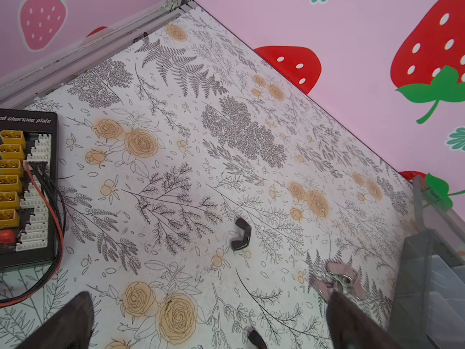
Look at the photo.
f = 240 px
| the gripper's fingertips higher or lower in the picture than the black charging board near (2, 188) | Lower. |
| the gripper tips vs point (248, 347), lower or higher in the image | Higher. |
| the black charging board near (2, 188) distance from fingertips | 8 in. |
